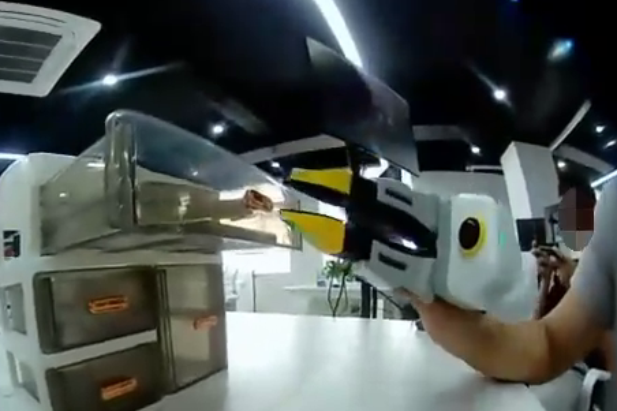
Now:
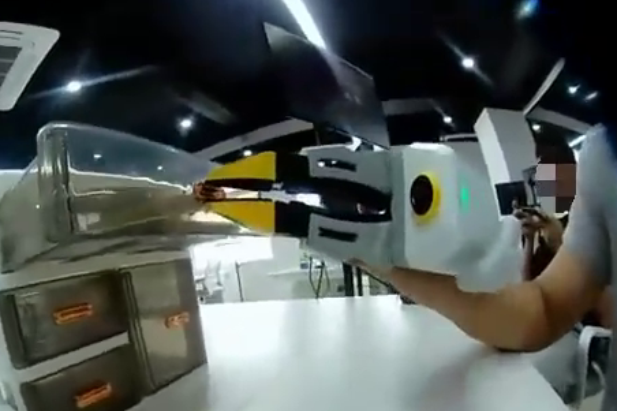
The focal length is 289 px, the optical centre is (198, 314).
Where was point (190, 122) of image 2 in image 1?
[222, 128]
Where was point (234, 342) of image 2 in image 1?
[252, 350]
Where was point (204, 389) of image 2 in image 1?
[223, 394]
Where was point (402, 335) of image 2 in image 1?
[413, 359]
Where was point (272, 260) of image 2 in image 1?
[289, 274]
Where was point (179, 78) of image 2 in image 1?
[215, 83]
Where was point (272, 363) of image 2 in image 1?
[289, 375]
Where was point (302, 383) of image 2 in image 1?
[319, 396]
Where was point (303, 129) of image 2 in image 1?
[334, 146]
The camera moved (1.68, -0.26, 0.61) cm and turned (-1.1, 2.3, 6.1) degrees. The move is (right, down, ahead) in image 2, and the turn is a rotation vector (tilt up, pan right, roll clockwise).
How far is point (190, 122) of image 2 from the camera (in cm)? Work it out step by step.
Same point in image 1: (222, 128)
Lens distortion: too large to triangulate
Estimated depth ~ 320.5 cm
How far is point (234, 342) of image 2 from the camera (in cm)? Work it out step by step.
Same point in image 1: (252, 350)
Lens distortion: small
Corrected for the turn = (252, 350) rotated by (1.1, -2.3, -6.1) degrees = (243, 339)
Disparity in x = 243 - 234 = 9 px, too small to triangulate
Estimated depth ~ 46.7 cm
